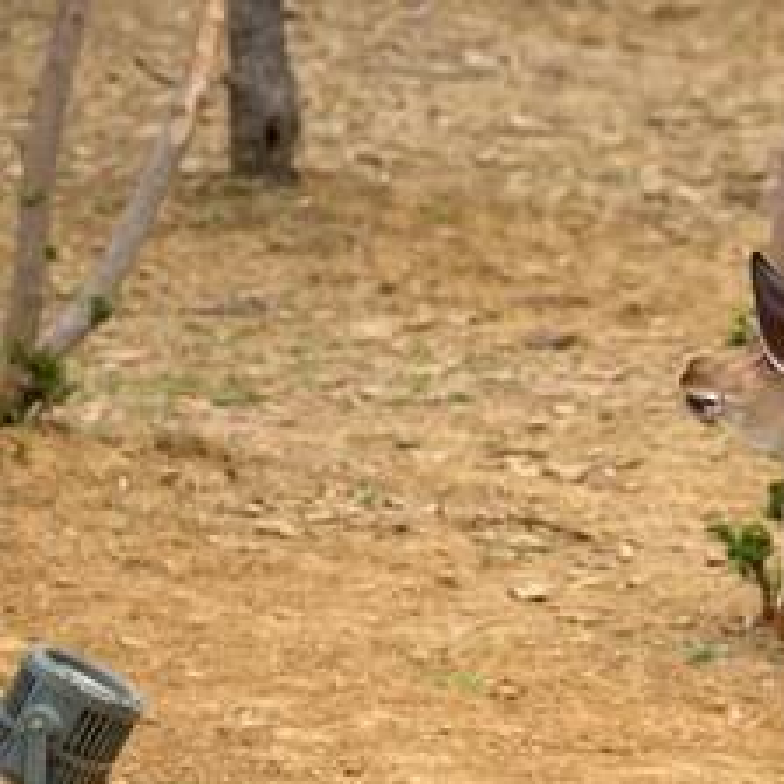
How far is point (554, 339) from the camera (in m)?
25.969
